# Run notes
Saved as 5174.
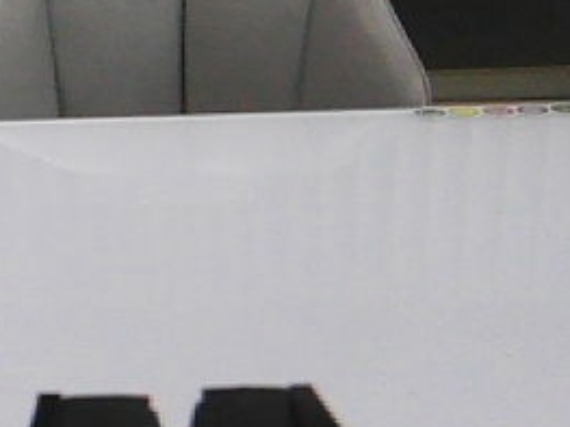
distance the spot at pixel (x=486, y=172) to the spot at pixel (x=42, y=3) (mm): 486
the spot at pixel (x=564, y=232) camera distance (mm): 691
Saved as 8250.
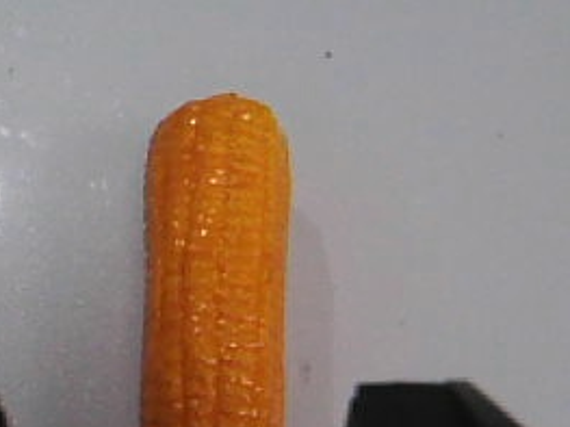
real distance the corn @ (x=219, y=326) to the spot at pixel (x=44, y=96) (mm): 135
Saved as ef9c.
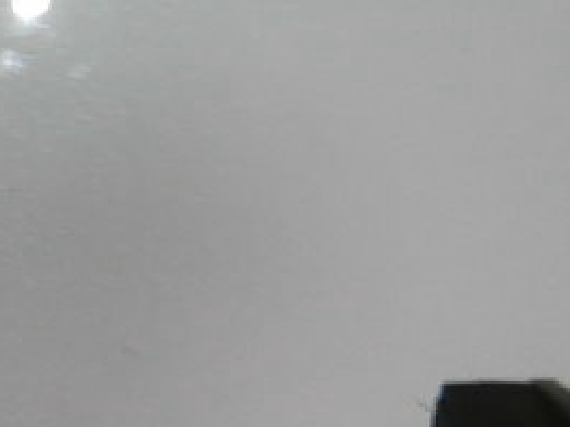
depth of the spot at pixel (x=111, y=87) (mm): 428
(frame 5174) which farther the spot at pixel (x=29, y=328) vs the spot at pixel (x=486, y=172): spot at pixel (x=486, y=172)
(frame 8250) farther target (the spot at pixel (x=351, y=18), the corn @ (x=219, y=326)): spot at pixel (x=351, y=18)
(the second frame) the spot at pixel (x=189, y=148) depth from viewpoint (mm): 296
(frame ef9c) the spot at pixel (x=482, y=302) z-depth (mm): 421
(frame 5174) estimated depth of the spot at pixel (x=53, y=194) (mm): 736
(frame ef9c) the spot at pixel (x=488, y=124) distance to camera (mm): 442
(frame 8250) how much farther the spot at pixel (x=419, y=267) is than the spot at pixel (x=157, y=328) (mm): 62
